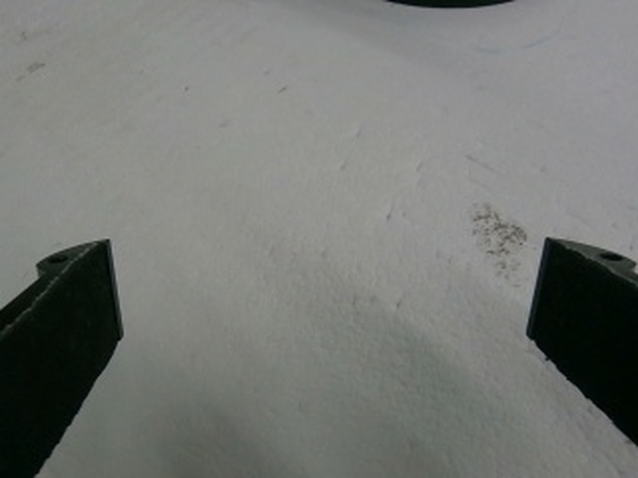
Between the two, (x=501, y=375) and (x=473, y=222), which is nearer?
(x=501, y=375)

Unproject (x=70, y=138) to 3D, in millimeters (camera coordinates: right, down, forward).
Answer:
(-106, -43, 176)

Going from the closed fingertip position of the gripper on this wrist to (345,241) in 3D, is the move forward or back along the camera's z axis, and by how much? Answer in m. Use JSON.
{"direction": "forward", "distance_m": 0.037}

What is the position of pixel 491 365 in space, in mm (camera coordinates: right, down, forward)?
(49, 36, 128)

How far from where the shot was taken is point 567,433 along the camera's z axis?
4.68 inches

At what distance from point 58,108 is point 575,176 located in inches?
8.50

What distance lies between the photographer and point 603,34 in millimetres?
217

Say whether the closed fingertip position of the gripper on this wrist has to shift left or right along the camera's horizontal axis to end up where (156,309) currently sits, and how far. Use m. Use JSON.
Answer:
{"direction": "left", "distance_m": 0.050}

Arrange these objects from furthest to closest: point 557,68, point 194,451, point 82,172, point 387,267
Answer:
point 557,68
point 82,172
point 387,267
point 194,451

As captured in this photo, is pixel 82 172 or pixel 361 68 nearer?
pixel 82 172

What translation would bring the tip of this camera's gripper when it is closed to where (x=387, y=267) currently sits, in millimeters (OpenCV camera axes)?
(24, 3, 32)

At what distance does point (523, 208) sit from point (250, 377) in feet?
0.362

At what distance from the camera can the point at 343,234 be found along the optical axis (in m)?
0.152

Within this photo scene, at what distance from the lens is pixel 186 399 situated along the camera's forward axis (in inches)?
4.70

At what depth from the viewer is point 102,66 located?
202 mm

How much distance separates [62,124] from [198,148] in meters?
0.065

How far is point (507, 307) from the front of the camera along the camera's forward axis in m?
0.138

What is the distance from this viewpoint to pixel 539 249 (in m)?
0.150

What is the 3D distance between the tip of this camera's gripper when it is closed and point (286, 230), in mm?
42

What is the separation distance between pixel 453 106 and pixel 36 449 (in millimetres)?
183

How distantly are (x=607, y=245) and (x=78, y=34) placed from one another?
25.7 cm

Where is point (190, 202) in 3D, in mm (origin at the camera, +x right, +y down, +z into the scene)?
(-48, -14, 158)

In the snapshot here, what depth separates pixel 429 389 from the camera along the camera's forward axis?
12.4 cm

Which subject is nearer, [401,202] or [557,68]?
[401,202]

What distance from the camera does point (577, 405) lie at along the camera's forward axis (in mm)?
123

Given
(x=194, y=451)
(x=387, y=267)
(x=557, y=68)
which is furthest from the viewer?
(x=557, y=68)

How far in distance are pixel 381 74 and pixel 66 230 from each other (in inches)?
5.85
